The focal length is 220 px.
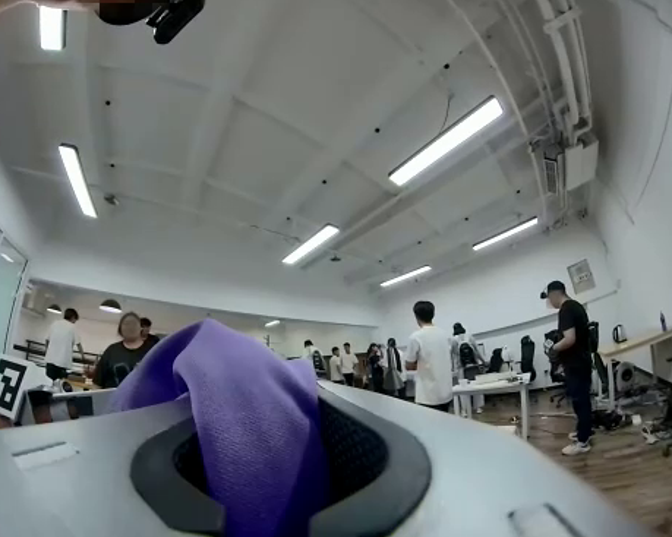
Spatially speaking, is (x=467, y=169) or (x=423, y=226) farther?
(x=423, y=226)

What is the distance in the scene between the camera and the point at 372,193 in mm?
3555

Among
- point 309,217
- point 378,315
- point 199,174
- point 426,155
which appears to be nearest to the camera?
point 426,155

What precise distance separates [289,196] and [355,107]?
65.24 inches

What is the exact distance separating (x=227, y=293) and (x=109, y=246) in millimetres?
2417

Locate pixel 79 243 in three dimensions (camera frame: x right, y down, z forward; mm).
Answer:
(-4315, -457, 2224)

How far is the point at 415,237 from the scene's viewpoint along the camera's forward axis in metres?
4.604

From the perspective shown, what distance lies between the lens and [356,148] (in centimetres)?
272.2

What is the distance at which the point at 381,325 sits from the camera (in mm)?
6581

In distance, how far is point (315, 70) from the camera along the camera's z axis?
5.870ft

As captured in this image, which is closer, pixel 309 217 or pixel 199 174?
pixel 199 174

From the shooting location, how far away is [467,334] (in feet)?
12.633

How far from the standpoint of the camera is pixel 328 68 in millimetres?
1779

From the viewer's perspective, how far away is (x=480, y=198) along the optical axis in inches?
139.83

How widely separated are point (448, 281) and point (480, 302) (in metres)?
0.907

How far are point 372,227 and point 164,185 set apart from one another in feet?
11.550

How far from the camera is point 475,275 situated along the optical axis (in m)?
4.836

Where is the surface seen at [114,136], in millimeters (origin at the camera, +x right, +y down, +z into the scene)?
(-2699, -1748, 1684)

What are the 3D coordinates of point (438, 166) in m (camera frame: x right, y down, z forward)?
(1.463, -1.398, 2.913)

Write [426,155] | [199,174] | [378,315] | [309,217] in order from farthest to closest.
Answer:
[378,315] → [309,217] → [199,174] → [426,155]

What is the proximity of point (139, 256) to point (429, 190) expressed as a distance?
4.921m

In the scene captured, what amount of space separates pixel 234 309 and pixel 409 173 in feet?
12.046

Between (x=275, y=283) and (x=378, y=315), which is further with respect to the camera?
(x=378, y=315)
